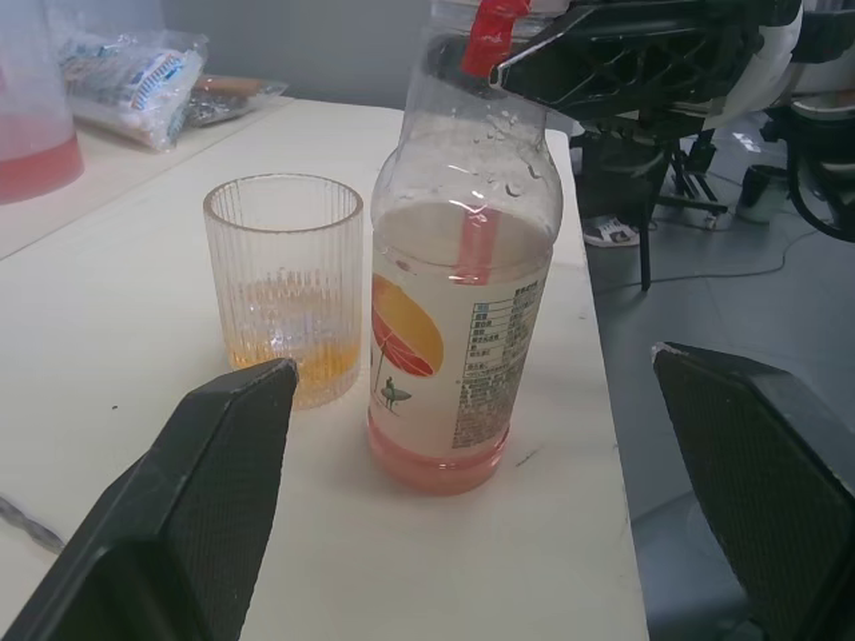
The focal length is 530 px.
Jaw opening for the juice bottle seen at (456,321)? (Unit: millimetres) Answer in JSON. Answer: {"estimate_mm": 61}
the depth at the juice bottle seen at (456,321)? (Unit: millimetres) Answer in JSON. Answer: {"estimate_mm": 179}
